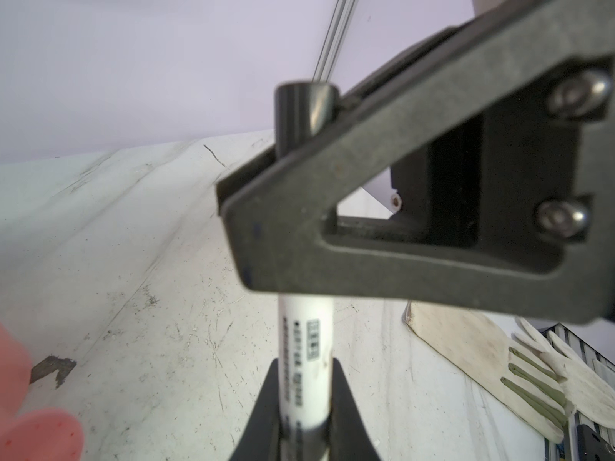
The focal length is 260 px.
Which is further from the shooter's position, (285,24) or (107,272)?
(285,24)

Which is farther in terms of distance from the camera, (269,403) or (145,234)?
(145,234)

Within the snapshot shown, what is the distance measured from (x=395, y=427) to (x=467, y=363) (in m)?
0.164

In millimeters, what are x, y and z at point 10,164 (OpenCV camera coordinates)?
(-380, -78, 328)

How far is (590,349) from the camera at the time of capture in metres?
0.514

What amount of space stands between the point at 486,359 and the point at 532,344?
137mm

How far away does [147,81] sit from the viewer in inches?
15.35

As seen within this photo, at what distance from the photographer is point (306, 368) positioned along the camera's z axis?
0.201 feet

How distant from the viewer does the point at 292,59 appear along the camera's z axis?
57.0cm

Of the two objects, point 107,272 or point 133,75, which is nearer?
point 107,272

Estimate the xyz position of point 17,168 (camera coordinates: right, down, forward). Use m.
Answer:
(-0.371, -0.075, 0.329)

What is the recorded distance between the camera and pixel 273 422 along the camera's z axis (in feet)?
0.200

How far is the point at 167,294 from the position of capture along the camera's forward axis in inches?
11.61

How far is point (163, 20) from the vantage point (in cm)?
35.8

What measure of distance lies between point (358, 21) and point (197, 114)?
40.6 centimetres

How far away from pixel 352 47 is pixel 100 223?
0.602 m

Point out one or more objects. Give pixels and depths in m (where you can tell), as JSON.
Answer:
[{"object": "black cap", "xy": [300, 115]}, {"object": "pen", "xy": [306, 331], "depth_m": 0.059}]

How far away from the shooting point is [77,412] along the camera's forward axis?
0.683 ft
